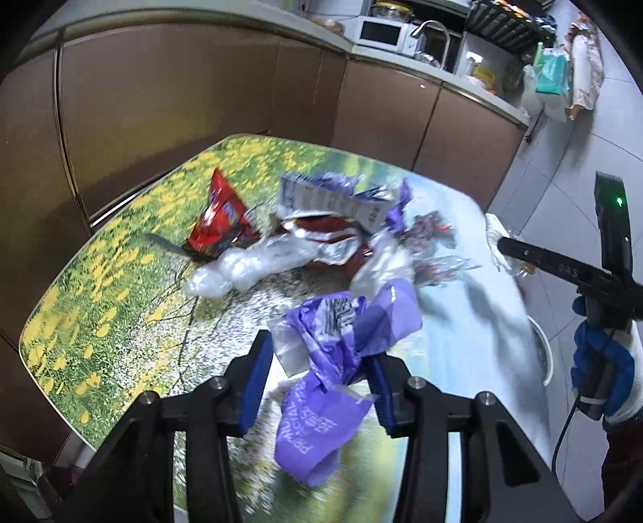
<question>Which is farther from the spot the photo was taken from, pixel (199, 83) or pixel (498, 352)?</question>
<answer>pixel (199, 83)</answer>
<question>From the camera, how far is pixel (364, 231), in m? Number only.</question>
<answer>0.292</answer>
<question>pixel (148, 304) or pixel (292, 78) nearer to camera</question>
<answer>pixel (148, 304)</answer>
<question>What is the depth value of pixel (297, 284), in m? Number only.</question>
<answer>0.225</answer>
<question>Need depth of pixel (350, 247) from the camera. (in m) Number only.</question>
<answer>0.214</answer>
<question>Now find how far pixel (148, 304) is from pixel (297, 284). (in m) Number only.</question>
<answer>0.140</answer>
